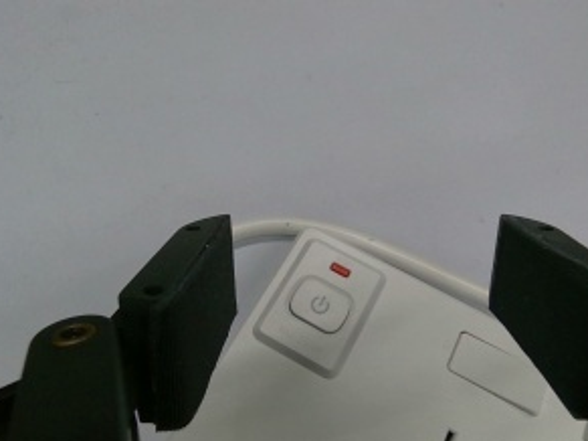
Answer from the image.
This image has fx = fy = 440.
Would you say the power button is narrower than 4 cm?
Answer: yes
For reaching the power strip, does the small red indicator light go up or down in the picture?
Answer: down
Measured from the camera's view, what's the offset of the small red indicator light @ (340, 270) from the power button @ (322, 304) in left/right, up/down and forward/back?
Answer: right by 0.6 cm; up by 1.0 cm; forward by 0.6 cm
